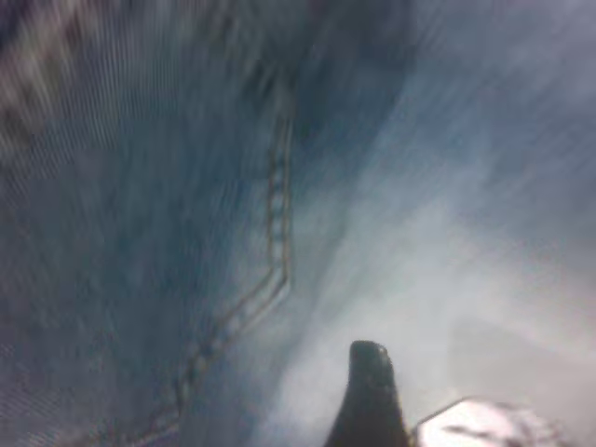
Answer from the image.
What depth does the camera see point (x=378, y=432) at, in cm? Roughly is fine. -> Approximately 9 cm.
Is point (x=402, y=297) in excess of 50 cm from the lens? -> No
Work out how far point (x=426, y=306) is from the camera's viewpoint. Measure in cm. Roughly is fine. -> About 21 cm.
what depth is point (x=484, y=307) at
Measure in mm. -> I'd say 198 mm.
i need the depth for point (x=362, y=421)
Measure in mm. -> Maybe 91 mm.
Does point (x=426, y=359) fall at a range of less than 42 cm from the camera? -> Yes
